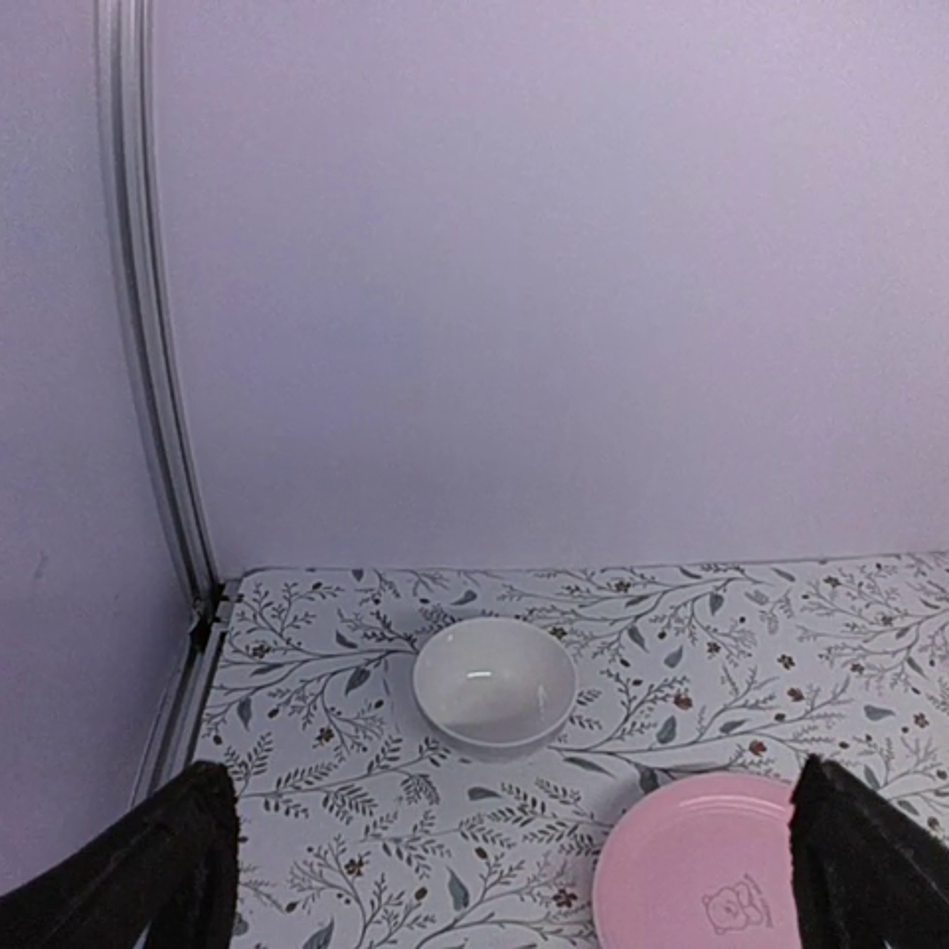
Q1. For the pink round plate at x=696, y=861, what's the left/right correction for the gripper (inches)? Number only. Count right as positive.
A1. 4.9

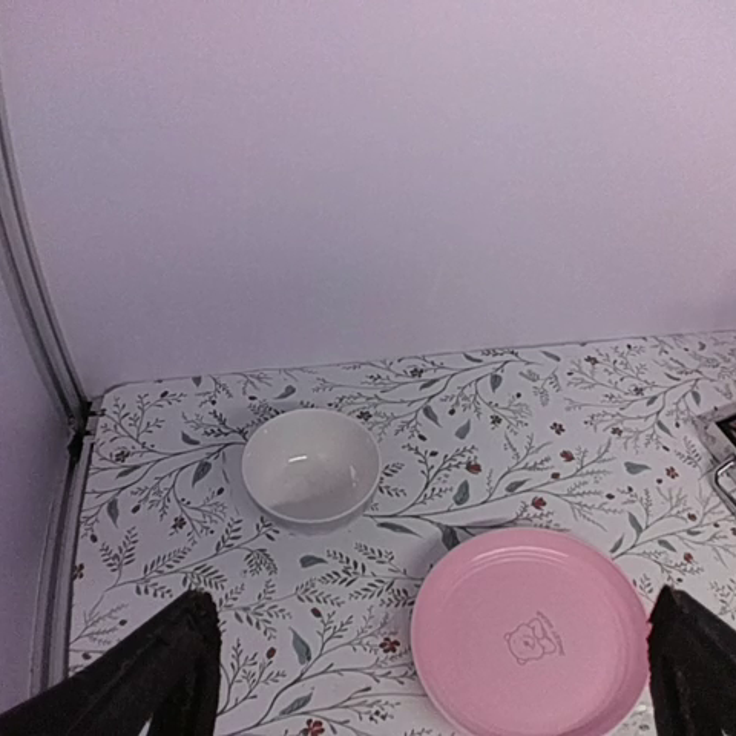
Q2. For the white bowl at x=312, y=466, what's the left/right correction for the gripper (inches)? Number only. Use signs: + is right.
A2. -4.3

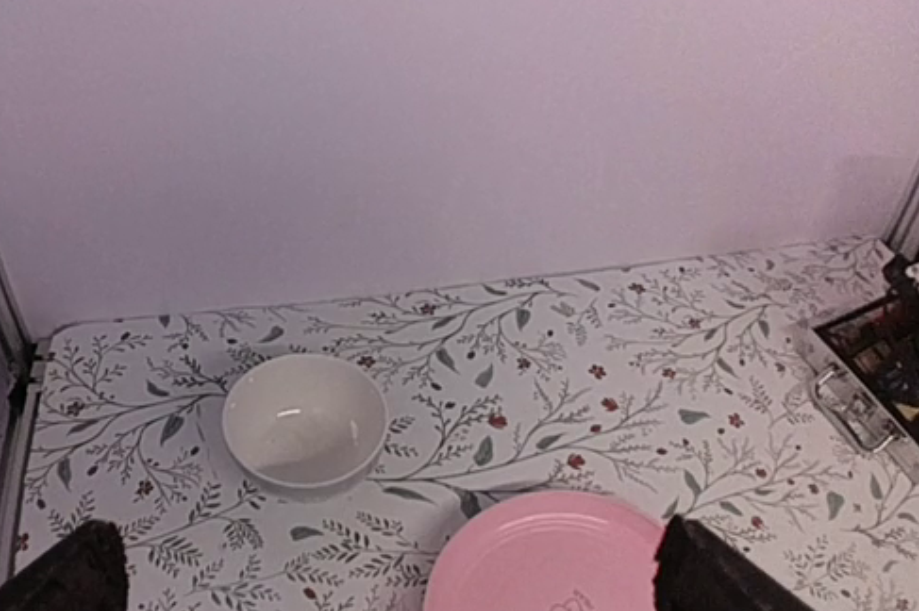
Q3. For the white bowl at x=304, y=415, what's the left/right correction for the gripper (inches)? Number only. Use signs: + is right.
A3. -2.6

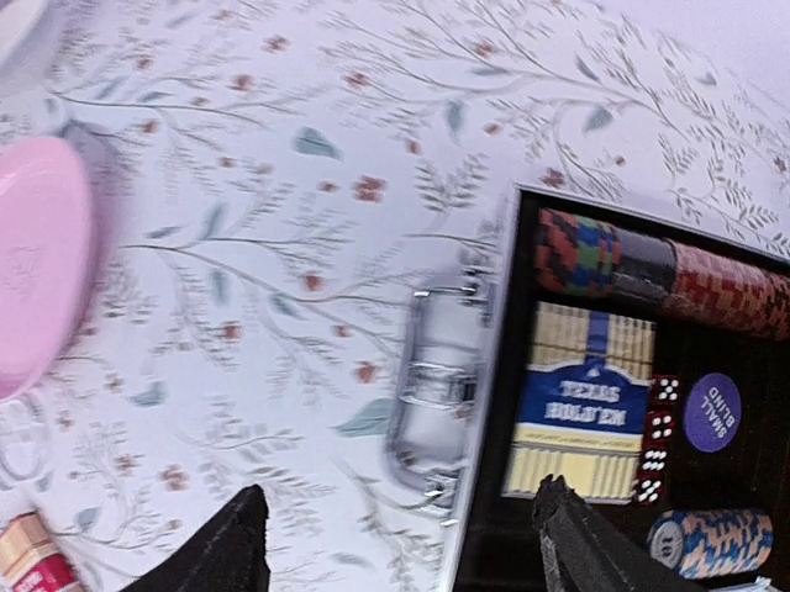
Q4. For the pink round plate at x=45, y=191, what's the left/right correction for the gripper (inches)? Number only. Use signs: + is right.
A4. -10.4

